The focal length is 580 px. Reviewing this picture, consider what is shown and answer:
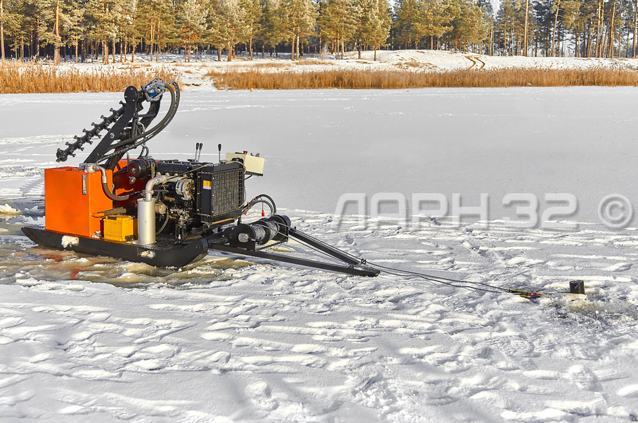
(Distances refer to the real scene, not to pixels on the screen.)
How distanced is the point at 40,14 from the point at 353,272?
68.3m

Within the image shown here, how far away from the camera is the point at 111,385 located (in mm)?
2532

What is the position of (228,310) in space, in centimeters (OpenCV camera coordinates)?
(-54, 59, 346)

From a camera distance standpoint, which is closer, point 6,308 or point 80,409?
point 80,409

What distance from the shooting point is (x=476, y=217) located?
18.6 feet

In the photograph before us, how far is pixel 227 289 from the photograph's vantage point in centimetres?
386

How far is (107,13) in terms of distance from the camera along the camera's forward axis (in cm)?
5791

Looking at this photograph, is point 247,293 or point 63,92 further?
point 63,92

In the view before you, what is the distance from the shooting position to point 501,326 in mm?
3217

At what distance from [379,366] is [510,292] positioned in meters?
1.34

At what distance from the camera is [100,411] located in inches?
91.5

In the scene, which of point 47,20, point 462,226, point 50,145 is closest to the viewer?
point 462,226

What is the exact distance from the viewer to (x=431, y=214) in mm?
5854

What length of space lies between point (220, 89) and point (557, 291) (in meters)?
21.1

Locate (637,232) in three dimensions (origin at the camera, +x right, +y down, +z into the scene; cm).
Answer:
(275, 18, 502)

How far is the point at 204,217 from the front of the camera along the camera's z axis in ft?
14.3

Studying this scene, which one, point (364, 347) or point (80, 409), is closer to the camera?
point (80, 409)

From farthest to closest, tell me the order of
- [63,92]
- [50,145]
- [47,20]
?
[47,20]
[63,92]
[50,145]

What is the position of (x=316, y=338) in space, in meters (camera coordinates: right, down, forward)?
(-0.02, 0.67, 3.05)

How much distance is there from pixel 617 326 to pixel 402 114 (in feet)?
34.1

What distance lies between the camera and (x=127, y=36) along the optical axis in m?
65.0

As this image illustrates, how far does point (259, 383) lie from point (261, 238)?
5.81ft

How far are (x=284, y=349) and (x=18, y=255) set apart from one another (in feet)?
9.36
